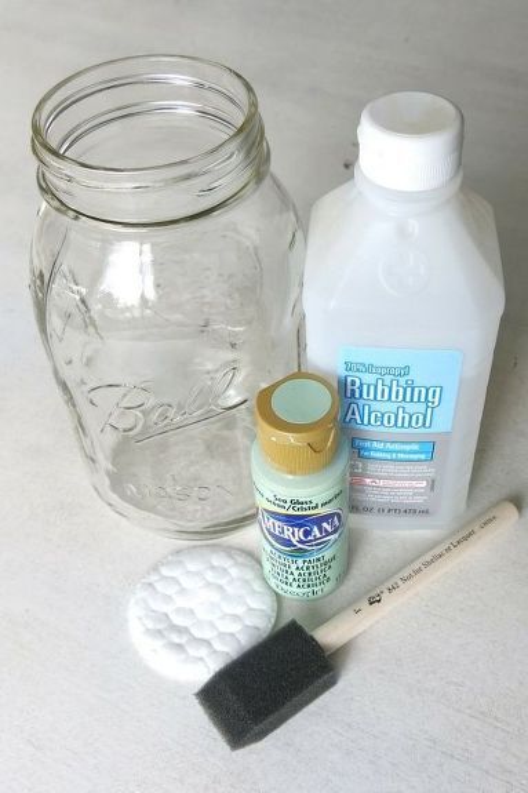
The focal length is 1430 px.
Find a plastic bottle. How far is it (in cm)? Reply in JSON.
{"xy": [407, 310], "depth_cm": 46.5}
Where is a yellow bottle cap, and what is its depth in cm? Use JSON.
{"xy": [298, 422], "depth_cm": 47.1}
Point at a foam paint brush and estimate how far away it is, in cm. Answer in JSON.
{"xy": [305, 653], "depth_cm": 48.7}
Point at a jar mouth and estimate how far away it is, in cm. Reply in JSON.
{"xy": [145, 133], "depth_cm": 54.6}
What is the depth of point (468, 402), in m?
0.499
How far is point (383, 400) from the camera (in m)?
0.495
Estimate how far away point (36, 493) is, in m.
0.563
